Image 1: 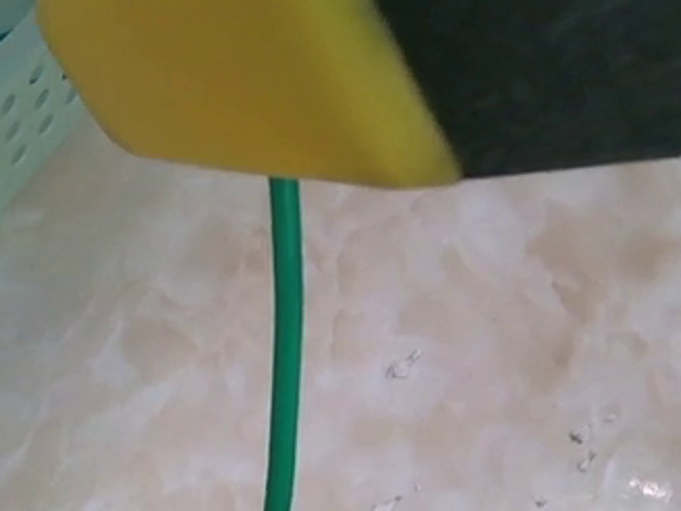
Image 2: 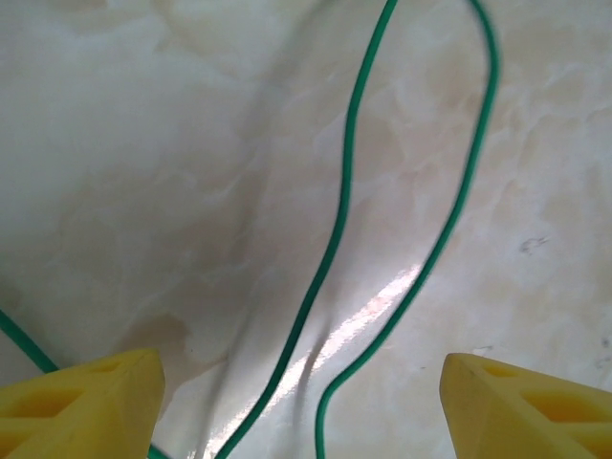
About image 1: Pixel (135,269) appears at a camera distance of 11.6 inches.
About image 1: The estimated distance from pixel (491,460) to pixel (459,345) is 1.7 inches.
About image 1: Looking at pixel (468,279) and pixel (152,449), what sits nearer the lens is pixel (152,449).
